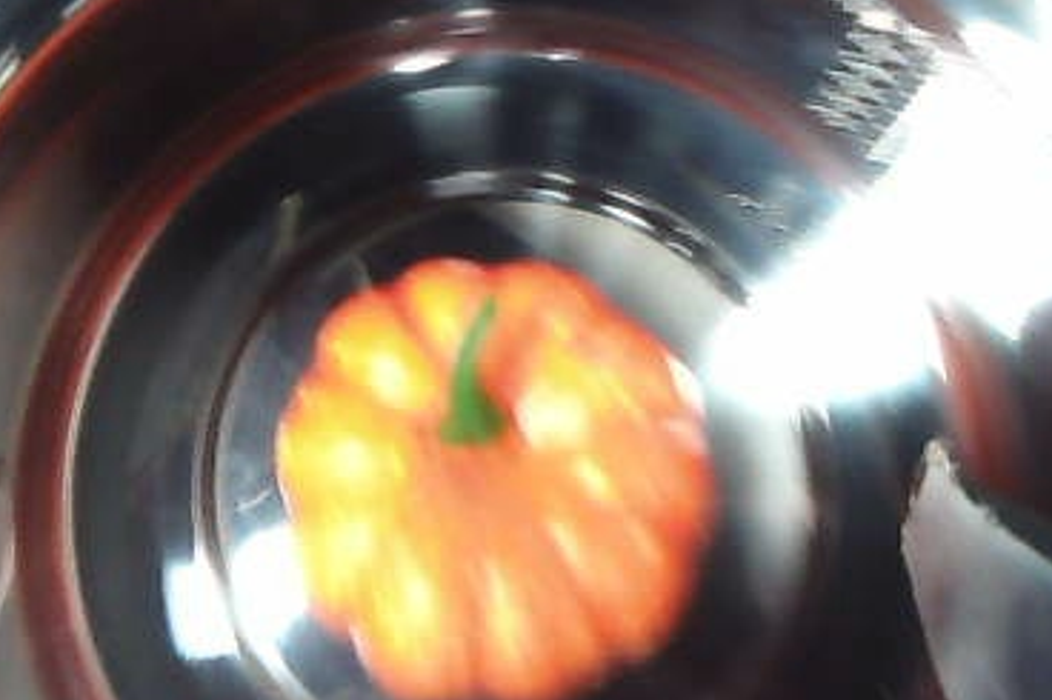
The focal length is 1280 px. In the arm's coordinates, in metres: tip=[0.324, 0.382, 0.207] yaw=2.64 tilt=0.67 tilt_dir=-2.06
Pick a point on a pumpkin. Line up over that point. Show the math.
Pumpkin: pixel (493, 470)
Spot straight below the gripper: (461, 547)
Gap right in the image ~ 0.004 m
Gap up in the image ~ 0.013 m
Image right, in the arm's axes = (cos(yaw), sin(yaw)) = (cos(2.64), sin(2.64)) = (-0.877, 0.481)
Image up, in the arm's axes = (-sin(yaw), cos(yaw)) = (-0.481, -0.877)
Move = gap right * image right + gap up * image up = 0.004 * (-0.877, 0.481) + 0.013 * (-0.481, -0.877) = (-0.010, -0.009) m
Goal = tip + move = (0.324, 0.382) + (-0.010, -0.009) = (0.314, 0.373) m
Distance to move = sqrt((-0.010)**2 + (-0.009)**2) = 0.013 m
Lined up before the move (within 0.02 m)? 0.013 < 0.02, so yes
